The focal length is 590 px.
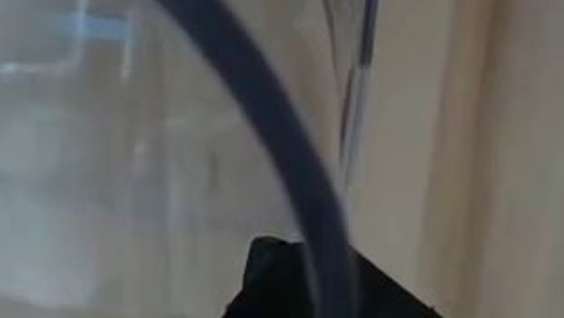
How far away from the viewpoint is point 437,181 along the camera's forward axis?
24.1 cm

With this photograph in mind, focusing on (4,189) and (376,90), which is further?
(4,189)

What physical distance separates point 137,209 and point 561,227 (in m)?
0.182

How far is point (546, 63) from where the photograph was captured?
0.217m

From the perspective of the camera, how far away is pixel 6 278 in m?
0.305

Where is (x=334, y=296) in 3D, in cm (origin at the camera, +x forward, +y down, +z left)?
(8.3, 1.9, -0.7)

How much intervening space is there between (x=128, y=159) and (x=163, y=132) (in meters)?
0.023

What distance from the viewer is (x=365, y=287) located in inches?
3.34

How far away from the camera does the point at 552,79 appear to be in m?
0.219

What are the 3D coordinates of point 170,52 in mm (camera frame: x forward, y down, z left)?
(241, -44, 46)

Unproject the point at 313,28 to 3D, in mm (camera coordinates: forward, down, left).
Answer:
(228, -50, -12)

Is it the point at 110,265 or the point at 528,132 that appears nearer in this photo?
the point at 528,132

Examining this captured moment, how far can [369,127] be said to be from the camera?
238mm

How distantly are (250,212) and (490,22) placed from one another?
124mm

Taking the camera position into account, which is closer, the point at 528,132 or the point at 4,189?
the point at 528,132

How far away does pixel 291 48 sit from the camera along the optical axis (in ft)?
0.759

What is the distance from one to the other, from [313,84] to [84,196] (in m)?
0.122

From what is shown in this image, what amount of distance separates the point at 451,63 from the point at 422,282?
9.7 centimetres

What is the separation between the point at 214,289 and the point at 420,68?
14.0cm

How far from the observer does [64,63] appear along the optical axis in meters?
0.252

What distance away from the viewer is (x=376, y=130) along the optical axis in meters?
0.238
